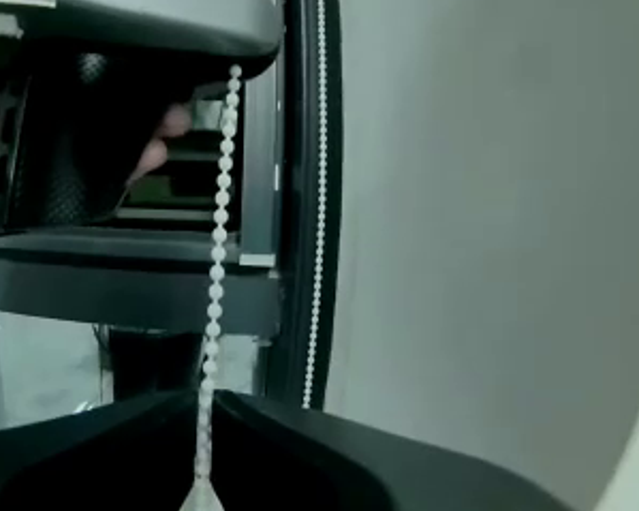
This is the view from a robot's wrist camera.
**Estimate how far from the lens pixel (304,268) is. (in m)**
0.273 meters or so.

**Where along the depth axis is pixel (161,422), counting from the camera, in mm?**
61 millimeters, roughly.

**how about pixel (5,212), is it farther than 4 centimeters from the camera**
yep

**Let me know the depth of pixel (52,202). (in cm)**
Somewhere near 10.0 centimeters.

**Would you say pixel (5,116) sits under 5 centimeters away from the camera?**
nope

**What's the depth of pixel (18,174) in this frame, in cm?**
Looks like 9.0 centimeters.

